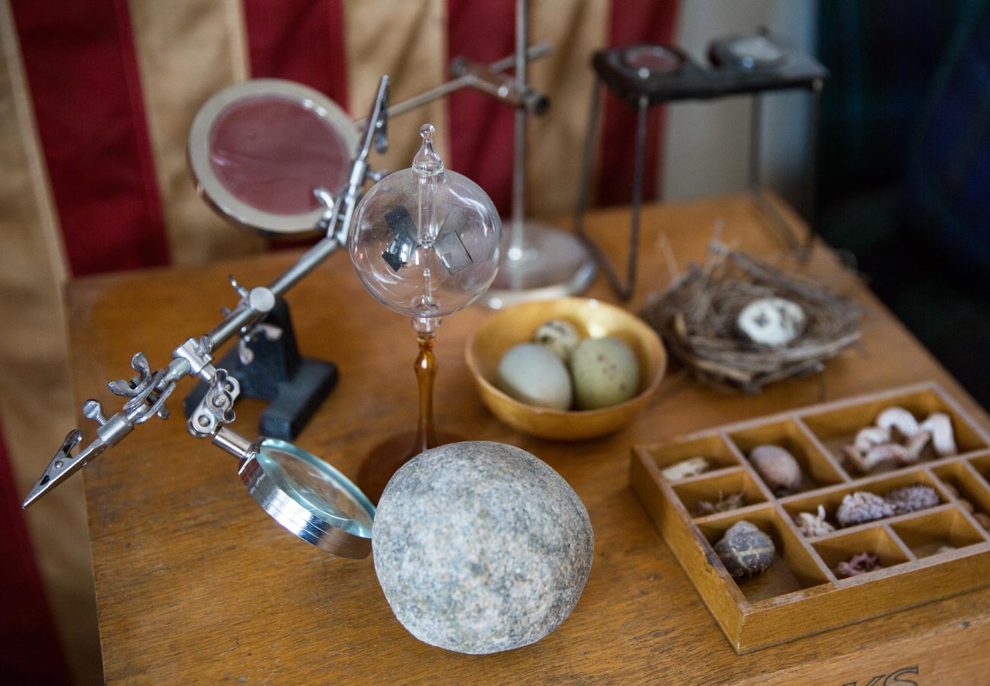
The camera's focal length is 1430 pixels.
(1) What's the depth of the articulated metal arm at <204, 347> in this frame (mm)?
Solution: 697 millimetres.
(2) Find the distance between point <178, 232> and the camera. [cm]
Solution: 101.2 centimetres.
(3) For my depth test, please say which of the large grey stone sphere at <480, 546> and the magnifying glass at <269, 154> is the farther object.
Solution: The magnifying glass.
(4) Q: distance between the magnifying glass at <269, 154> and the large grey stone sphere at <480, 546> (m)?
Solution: 0.300 metres.
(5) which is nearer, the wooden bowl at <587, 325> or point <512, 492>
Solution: Point <512, 492>.
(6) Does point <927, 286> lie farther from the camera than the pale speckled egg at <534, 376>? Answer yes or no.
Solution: Yes.
